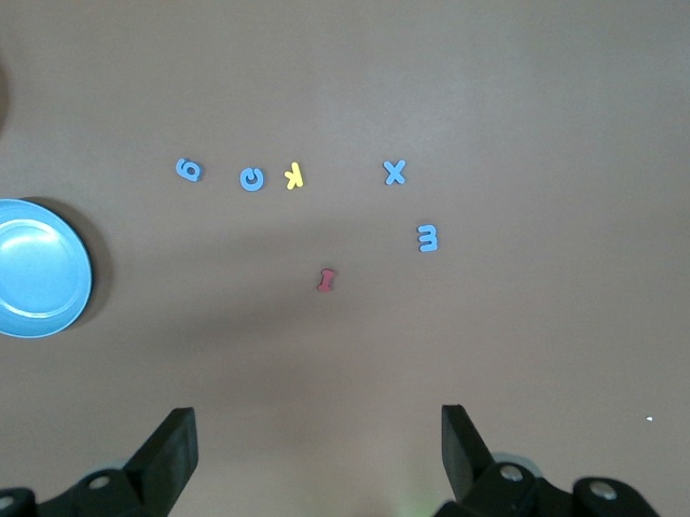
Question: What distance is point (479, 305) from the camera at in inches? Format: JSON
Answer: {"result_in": 23.9}

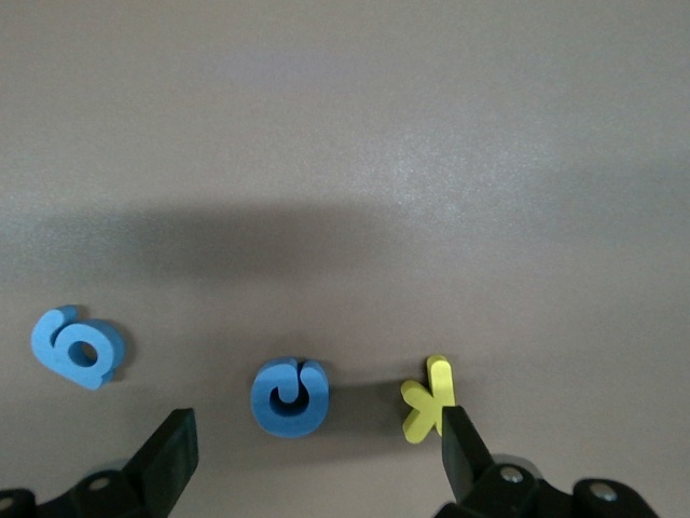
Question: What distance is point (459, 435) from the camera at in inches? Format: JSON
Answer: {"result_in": 4.9}

